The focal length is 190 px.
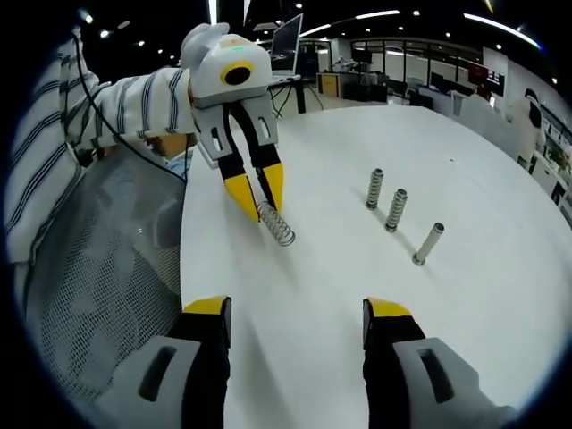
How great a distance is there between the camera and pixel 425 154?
1.163 ft

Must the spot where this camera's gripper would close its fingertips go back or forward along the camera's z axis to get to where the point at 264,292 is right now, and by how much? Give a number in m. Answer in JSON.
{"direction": "forward", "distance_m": 0.055}

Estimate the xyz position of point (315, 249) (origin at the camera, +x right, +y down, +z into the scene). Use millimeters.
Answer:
(25, 36, 212)

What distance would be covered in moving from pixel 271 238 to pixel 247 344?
128 mm

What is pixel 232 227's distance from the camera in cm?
25.1

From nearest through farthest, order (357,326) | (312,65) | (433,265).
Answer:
(357,326)
(433,265)
(312,65)

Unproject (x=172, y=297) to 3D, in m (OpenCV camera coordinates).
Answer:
(-0.168, 0.109, 0.206)

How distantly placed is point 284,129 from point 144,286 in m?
0.51

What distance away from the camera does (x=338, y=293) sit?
17.2 cm

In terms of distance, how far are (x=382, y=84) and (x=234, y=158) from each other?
17.564 ft

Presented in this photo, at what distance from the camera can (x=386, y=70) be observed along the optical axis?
137.14 inches

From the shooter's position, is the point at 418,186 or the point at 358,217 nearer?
the point at 358,217

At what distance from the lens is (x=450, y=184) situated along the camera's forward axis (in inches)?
10.66

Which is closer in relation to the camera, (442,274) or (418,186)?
(442,274)

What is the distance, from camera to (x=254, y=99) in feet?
0.56

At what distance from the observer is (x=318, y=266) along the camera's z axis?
7.73 inches

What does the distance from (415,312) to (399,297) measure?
0.03 meters

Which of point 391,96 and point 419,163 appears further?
point 391,96

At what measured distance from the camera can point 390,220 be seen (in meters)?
0.21

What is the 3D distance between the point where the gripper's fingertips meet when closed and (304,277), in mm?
64

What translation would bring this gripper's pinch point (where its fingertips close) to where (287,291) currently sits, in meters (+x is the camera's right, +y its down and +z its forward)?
(-0.010, 0.012, 0.054)

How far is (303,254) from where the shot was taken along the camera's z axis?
20.9cm

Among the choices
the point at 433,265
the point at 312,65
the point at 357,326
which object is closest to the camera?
the point at 357,326

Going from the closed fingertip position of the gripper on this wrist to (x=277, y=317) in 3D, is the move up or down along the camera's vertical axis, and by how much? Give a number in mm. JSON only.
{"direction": "down", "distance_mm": 32}

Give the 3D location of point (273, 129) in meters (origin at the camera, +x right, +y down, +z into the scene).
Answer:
(-0.020, -0.091, 0.178)

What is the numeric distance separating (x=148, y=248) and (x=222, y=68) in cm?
25.1

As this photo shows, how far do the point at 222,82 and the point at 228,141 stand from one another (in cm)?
5.8
